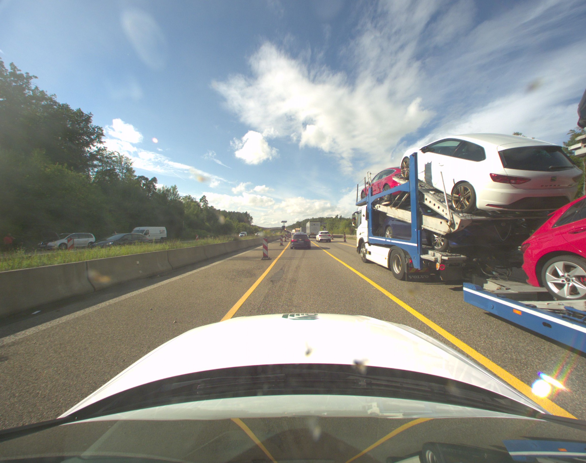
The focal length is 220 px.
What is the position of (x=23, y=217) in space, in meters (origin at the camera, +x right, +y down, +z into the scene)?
(-27.80, -1.30, 22.27)

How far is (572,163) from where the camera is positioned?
11.7 ft

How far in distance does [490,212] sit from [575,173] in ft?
3.88

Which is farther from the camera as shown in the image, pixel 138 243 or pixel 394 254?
pixel 138 243

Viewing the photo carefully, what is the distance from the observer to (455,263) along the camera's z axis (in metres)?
4.87

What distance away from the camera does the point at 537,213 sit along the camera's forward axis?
425 centimetres

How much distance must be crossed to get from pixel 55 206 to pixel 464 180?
33.3 m

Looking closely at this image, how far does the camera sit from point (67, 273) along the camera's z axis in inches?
212

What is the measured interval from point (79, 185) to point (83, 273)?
99.4 ft

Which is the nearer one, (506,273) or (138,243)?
(506,273)

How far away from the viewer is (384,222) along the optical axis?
9544 mm

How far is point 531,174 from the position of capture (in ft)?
11.8

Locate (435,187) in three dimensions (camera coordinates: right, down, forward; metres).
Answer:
(3.55, -1.09, 5.61)

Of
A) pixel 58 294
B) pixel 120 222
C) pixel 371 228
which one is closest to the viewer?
pixel 58 294

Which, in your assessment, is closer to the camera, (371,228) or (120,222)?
(371,228)

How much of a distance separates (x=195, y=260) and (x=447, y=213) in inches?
434

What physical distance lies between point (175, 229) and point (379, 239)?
49.6 m

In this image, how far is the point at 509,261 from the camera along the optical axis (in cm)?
487

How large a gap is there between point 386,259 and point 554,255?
4767 mm

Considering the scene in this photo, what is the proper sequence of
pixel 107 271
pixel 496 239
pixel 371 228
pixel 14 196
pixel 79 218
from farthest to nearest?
pixel 79 218 → pixel 14 196 → pixel 371 228 → pixel 107 271 → pixel 496 239

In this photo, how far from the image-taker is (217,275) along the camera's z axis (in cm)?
796

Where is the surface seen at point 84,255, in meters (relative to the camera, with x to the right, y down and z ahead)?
(-6.35, 0.75, 6.55)

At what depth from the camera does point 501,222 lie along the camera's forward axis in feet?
14.6
